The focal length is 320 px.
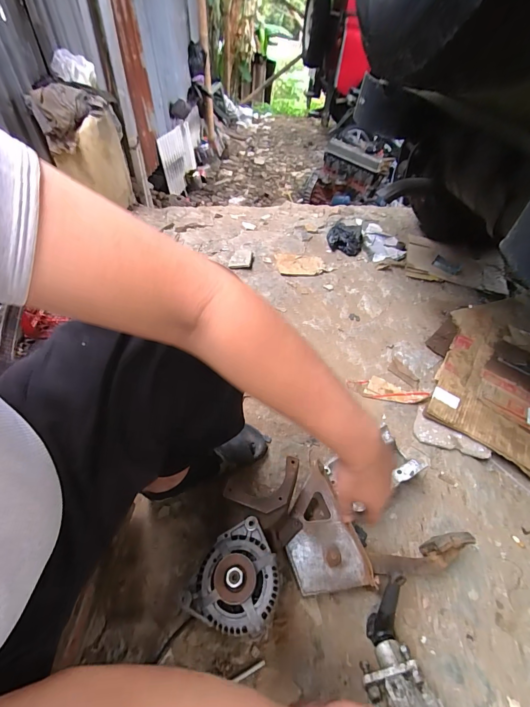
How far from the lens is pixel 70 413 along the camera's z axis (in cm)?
36.7

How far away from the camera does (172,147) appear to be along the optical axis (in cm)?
243.7

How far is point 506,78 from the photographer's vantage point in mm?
470

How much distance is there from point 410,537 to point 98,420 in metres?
0.68

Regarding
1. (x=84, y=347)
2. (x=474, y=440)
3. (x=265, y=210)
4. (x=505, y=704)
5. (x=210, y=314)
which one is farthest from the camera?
(x=265, y=210)

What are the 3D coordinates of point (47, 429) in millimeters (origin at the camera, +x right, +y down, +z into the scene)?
(-245, 85, 362)

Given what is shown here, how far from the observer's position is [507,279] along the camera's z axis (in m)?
1.23

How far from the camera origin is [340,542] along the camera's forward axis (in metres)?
0.62

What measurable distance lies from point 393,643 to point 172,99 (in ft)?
9.69

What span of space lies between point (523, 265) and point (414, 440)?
535 mm

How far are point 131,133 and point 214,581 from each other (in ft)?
5.51

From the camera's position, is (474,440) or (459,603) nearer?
(459,603)

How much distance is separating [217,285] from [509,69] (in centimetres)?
54.3

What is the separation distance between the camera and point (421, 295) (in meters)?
1.21

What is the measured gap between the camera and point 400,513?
71.4cm

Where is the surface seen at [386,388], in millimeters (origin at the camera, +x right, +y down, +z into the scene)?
(356, 103, 944)

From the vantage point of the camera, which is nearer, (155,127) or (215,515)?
(215,515)

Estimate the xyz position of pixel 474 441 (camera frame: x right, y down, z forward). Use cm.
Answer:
(51.1, 21.6, 78.8)

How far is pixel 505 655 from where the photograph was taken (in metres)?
0.58

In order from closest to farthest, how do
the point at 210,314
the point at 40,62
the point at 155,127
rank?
the point at 210,314, the point at 40,62, the point at 155,127

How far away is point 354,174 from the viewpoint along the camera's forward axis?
2.10m

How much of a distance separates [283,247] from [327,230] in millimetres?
251
